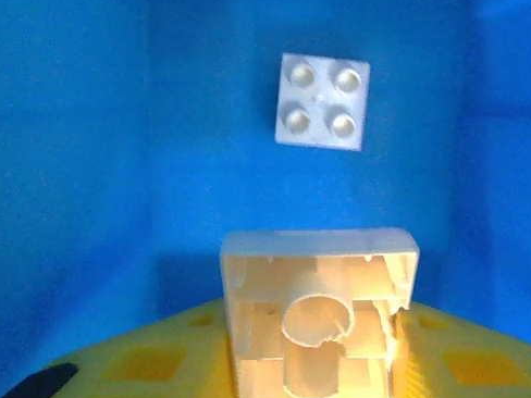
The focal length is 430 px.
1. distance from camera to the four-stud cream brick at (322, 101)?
15.4cm
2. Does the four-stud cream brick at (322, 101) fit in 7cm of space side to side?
yep
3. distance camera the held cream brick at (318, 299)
7.9cm
